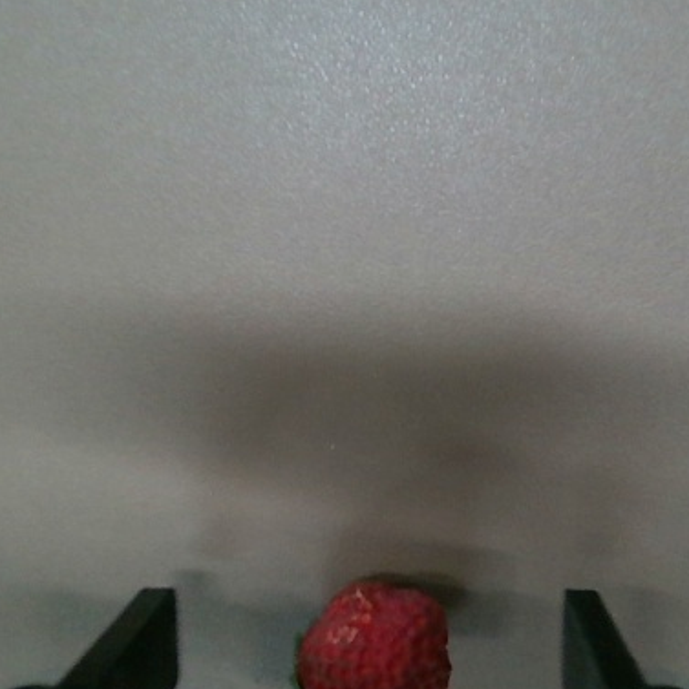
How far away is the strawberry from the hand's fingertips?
Approximately 1.2 inches
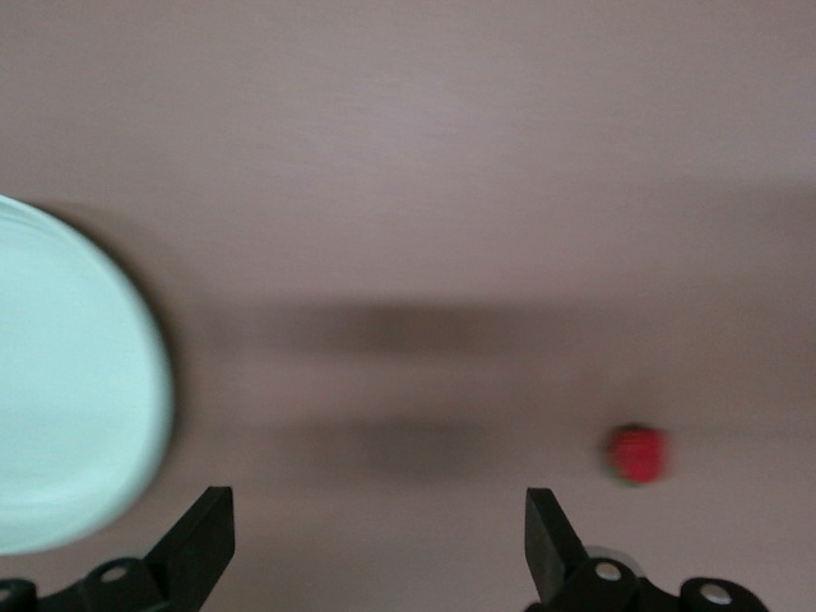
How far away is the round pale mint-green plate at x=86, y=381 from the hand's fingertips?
Approximately 8.2 inches
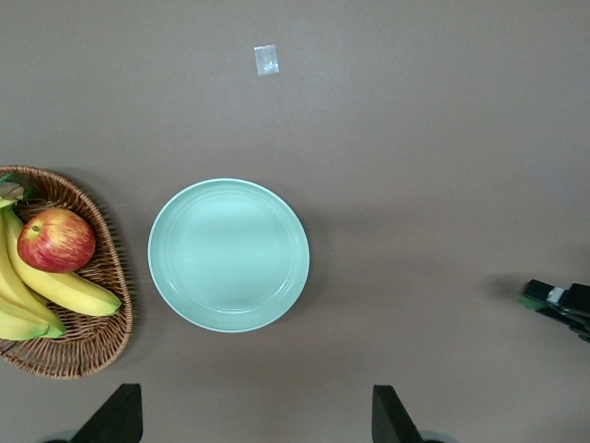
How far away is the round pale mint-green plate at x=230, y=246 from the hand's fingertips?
Approximately 13.5 inches
